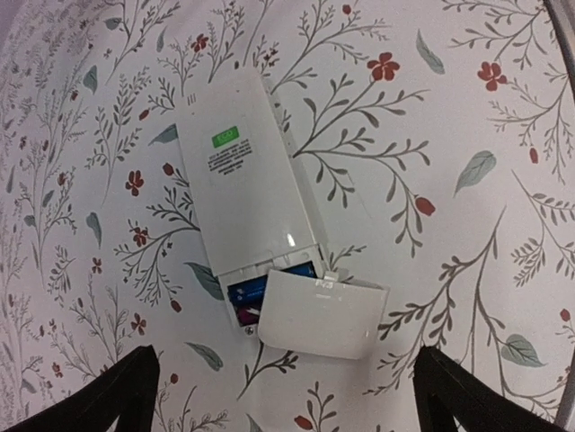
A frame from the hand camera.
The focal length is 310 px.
Prompt: Answer this for the image: the blue battery located at (259, 290) closer to the camera than the point at (139, 203)? (yes/no)
Response: Yes.

Prompt: What distance is there between the blue battery located at (259, 290) and the floral table cover located at (485, 135)? A rough figure will do. Use a full sentence.
Response: Going straight from the blue battery located at (259, 290) to the floral table cover located at (485, 135) covers 14cm.

Prompt: what is distance of the floral table cover located at (485, 135) to the camera
A rough figure will do. Use a full sentence.
Response: In this image, the depth of the floral table cover located at (485, 135) is roughly 13cm.

